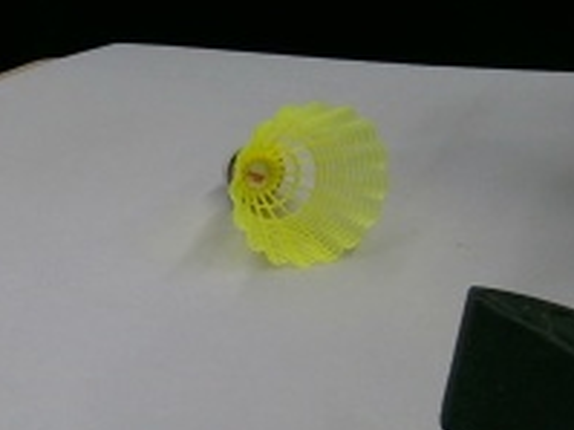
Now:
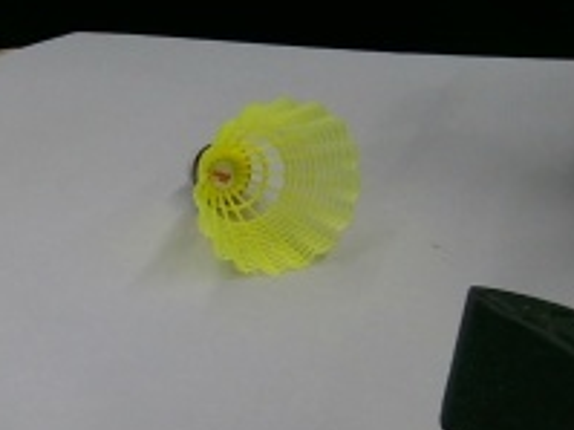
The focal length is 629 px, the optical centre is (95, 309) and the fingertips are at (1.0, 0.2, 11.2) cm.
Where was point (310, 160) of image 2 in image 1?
[340, 161]
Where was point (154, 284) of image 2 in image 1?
[188, 275]
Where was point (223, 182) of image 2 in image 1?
[257, 182]
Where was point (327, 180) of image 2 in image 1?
[356, 180]
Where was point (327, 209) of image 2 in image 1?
[355, 207]
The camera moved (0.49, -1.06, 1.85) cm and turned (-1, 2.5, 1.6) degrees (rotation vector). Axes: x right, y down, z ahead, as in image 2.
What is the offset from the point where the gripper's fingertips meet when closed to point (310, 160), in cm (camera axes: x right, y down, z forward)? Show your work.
Same point in image 1: (340, 161)
Lens distortion: small
Corrected for the turn = (340, 161) rotated by (1, -2.5, -1.6) degrees = (306, 145)
Shift in y = 145 - 160 = -15 px
Pixels from centre = 145 - 309 = -164 px
Depth = (focal length * move down - pixels from centre * move ahead) / shift = (629 * (-1.06) - (-164) * 1.85) / (-15) = (-666.74 - (-303.4)) / (-15) = -363.34 / (-15) = 24.2 cm
Right of the camera = (x - centre x) * depth / focal length = (310 - 95) * 24.2 / 629 = 8.3 cm
Down from the camera = (y - centre y) * depth / focal length = (160 - 309) * 24.2 / 629 = -5.7 cm
Offset = (right, down, depth) - fingertips = (8.3, -5.7, 24.2) - (1.0, 0.2, 11.2) = (7.3, -5.9, 13.0) cm
Would closing now pinch that exact spot? no
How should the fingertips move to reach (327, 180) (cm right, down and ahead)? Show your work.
Same point in image 1: (356, 180)
Lens distortion: small
Corrected for the turn = (356, 180) rotated by (1, -2.5, -1.6) degrees = (322, 164)
Shift in y = 164 - 180 = -16 px
Pixels from centre = 164 - 309 = -145 px
Depth = (focal length * move down - pixels from centre * move ahead) / shift = (629 * (-1.06) - (-145) * 1.85) / (-16) = (-666.74 - (-268.25)) / (-16) = -398.49 / (-16) = 24.9 cm
Right of the camera = (x - centre x) * depth / focal length = (327 - 95) * 24.9 / 629 = 9.2 cm
Down from the camera = (y - centre y) * depth / focal length = (180 - 309) * 24.9 / 629 = -5.1 cm
Offset = (right, down, depth) - fingertips = (9.2, -5.1, 24.9) - (1.0, 0.2, 11.2) = (8.2, -5.3, 13.7) cm
Would closing now pinch that exact spot? no
